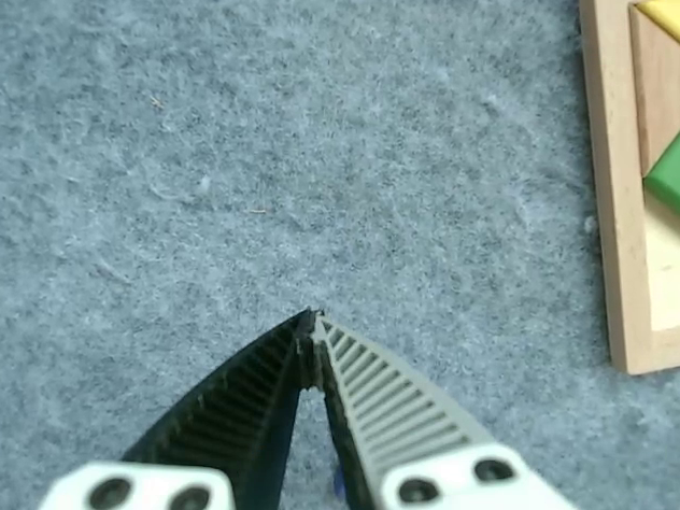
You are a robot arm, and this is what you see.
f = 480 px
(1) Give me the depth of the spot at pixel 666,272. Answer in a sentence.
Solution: It's roughly 15.4 cm from the lens.
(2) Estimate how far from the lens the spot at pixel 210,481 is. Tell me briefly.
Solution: Depth: 7.2 cm.
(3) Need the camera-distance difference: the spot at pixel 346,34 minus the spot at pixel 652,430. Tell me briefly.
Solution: Approximately -2.5 cm.
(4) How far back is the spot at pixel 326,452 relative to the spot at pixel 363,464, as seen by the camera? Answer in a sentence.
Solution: It's 8.1 cm deeper.
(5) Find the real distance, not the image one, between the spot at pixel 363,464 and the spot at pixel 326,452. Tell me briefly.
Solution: Just about 8.7 cm.
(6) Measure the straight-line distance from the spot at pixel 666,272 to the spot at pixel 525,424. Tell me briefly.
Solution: About 6.6 cm.
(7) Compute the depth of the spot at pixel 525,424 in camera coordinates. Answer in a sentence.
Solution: The depth is 16.3 cm.
